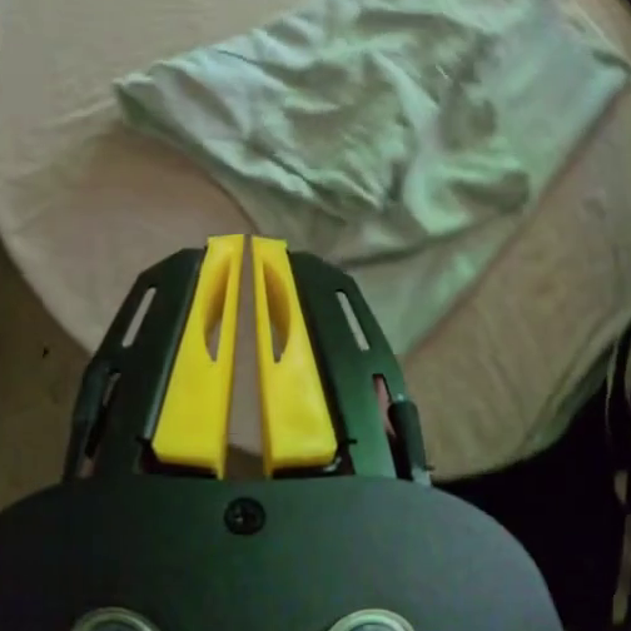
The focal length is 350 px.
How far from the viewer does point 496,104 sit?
23.1cm

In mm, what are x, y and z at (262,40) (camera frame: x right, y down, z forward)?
(-33, -202, 206)

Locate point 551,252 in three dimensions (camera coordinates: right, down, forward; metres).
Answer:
(0.187, -0.040, 0.243)

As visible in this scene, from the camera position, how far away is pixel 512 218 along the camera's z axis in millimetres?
230

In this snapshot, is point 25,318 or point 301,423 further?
point 25,318

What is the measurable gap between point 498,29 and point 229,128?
27.4 cm

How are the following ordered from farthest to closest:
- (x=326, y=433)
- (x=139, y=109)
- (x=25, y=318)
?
(x=25, y=318), (x=139, y=109), (x=326, y=433)

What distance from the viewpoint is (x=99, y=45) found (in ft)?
0.615

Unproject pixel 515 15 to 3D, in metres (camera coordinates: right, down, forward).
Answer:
(0.218, -0.275, 0.237)

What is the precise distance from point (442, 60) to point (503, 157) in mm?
91

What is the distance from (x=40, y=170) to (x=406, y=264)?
26.4cm

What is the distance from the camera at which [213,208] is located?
20.7 centimetres

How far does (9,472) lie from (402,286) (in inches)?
49.67

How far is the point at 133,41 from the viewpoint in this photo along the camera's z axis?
0.191m

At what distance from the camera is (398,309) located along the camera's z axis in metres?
0.211

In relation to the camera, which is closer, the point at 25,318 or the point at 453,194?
the point at 453,194

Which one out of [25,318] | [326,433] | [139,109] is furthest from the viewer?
[25,318]

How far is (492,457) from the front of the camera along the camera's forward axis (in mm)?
239

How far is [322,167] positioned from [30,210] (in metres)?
0.211

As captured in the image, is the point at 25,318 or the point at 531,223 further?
the point at 25,318

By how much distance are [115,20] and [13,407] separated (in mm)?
1088

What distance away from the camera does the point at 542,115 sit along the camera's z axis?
238mm

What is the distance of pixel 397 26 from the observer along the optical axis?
0.222 m
